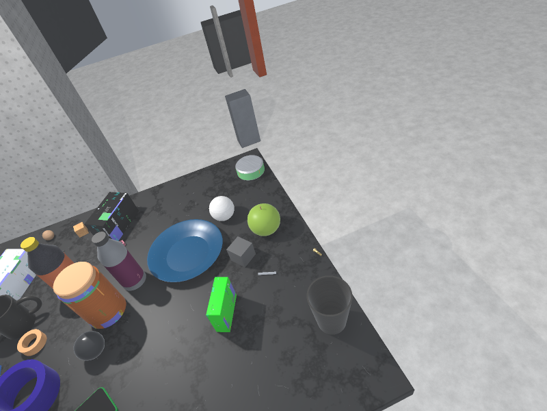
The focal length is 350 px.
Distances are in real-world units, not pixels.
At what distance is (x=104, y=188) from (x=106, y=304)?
1.218 m

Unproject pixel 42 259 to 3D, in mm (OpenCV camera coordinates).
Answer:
(-500, 116, 746)

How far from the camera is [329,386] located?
61.1cm

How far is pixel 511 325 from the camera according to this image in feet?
4.651

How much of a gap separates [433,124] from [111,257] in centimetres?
232.6

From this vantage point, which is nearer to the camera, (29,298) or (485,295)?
(29,298)

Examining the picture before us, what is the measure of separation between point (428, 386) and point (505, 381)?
0.277 meters

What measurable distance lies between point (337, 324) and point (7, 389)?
0.654 metres

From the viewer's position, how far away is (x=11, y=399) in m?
0.680

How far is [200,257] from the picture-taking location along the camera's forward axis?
85.7 centimetres

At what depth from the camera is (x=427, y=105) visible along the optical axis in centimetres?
258.0

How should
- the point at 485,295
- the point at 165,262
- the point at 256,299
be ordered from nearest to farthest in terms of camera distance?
the point at 256,299
the point at 165,262
the point at 485,295

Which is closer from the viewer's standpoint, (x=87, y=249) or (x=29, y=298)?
(x=29, y=298)

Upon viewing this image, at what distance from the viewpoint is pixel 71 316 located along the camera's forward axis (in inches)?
31.64

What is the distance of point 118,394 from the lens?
66.1cm

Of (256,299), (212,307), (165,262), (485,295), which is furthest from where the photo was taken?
(485,295)

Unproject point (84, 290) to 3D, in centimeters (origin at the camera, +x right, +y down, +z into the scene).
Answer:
(-37.1, 16.7, 67.8)

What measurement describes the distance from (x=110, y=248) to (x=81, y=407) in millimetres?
300

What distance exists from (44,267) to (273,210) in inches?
20.47

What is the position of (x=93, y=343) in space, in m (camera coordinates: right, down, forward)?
(-0.362, 0.277, 0.693)

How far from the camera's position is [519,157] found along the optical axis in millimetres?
2058

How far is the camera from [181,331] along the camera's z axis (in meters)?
0.731
